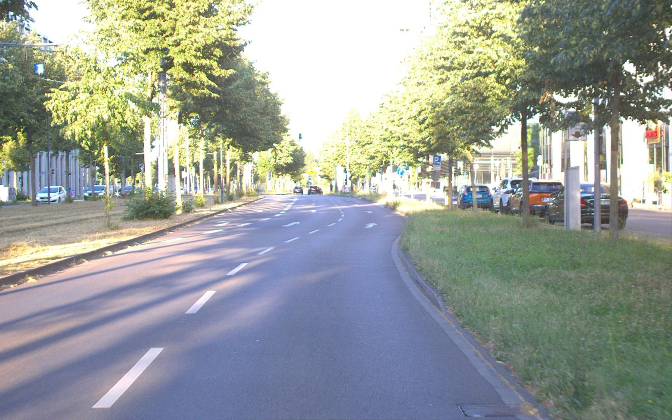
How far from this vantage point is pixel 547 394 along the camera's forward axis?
8826 millimetres

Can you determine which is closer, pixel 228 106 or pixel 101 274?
pixel 101 274

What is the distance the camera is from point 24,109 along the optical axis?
2567 inches

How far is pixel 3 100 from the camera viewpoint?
63635mm

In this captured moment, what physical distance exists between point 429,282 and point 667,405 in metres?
10.1

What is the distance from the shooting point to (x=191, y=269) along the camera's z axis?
21.2m

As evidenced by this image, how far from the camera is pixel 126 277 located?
63.7 ft

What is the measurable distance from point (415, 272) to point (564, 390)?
12411 millimetres

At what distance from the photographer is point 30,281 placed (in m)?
18.2

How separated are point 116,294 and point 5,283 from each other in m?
1.65

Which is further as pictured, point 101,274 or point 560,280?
point 101,274

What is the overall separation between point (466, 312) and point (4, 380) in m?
6.16

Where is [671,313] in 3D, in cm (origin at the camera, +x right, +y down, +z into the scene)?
(350, 110, 1245)

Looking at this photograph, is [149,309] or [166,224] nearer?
[149,309]

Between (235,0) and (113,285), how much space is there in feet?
83.8

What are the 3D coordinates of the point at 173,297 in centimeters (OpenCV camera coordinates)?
(-217, 123, 1623)

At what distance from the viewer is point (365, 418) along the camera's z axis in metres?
8.13

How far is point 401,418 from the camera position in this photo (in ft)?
26.5

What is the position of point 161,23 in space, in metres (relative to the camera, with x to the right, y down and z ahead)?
(-6.02, -6.30, 41.84)

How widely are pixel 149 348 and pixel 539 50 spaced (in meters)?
16.1

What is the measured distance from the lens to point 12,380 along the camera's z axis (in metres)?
9.40

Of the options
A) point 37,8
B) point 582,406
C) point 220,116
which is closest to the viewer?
point 582,406

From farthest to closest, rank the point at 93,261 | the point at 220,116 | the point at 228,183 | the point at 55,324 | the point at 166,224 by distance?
the point at 228,183 > the point at 220,116 > the point at 166,224 > the point at 93,261 > the point at 55,324
